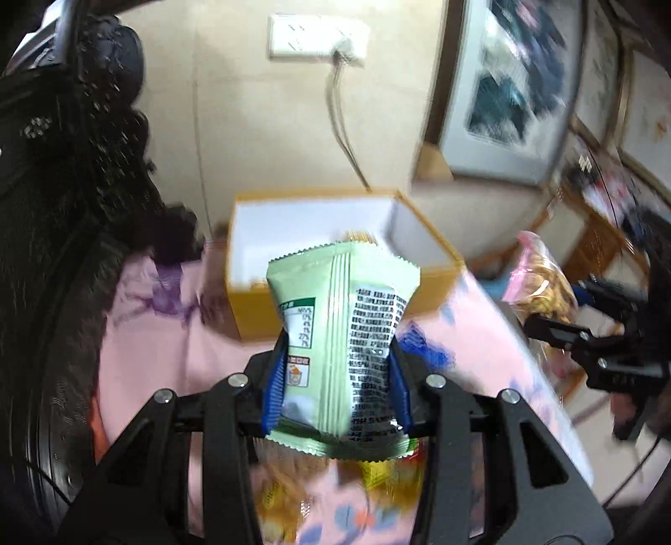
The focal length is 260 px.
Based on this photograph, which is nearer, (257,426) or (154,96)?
(257,426)

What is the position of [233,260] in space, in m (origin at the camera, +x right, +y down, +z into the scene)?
(-0.138, -0.008, 0.333)

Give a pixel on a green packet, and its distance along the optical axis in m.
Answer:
(340, 336), 0.097 m

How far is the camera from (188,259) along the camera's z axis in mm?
447

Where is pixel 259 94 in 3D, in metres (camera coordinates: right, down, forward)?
(-0.131, -0.300, 0.362)

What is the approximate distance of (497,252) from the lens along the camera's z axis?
783mm

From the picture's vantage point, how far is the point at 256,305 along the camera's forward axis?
0.29 meters

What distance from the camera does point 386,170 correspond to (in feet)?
1.82

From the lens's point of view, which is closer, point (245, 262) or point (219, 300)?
point (219, 300)

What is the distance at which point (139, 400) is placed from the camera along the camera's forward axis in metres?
0.24

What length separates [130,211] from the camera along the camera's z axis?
339 mm

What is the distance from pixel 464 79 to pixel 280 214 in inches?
19.31

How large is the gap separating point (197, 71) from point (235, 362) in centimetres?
47.0

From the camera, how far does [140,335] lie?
317 millimetres

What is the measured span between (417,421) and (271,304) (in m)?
0.25

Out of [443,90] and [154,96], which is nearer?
[154,96]

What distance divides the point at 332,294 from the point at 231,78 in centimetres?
43.2

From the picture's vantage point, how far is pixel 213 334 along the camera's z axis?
34.7 cm

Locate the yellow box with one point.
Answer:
[254, 314]
